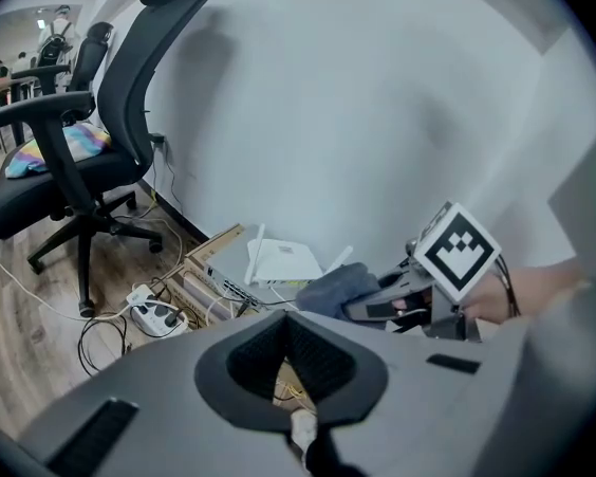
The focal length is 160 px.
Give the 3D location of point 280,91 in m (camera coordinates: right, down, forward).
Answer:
(-0.038, -0.382, 0.319)

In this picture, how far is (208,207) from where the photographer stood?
59.3 cm

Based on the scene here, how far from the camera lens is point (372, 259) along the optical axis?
464 mm

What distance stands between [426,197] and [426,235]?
0.293m

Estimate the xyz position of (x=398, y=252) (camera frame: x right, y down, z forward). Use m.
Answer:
(0.292, 0.041, 0.425)

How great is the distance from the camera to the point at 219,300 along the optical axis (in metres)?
0.339

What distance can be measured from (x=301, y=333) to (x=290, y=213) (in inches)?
16.48

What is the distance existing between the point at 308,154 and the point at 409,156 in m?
0.250

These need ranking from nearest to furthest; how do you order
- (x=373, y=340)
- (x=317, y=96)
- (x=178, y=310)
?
1. (x=373, y=340)
2. (x=317, y=96)
3. (x=178, y=310)

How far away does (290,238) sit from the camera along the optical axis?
1.727ft

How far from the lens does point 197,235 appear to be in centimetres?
70.3

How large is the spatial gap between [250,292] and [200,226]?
542mm

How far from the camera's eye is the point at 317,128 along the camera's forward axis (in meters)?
0.347

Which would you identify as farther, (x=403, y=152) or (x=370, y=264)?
(x=370, y=264)

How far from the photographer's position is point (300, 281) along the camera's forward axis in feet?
1.166

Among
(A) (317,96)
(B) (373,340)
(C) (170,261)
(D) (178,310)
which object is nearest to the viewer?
(B) (373,340)

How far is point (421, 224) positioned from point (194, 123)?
80.1 cm

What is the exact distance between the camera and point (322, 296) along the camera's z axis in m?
0.208

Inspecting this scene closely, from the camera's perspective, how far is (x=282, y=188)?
45.4 cm

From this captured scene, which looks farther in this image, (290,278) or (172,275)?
(172,275)

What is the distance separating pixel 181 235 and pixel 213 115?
0.596 meters

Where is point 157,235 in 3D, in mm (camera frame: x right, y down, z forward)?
(-613, -8, 551)
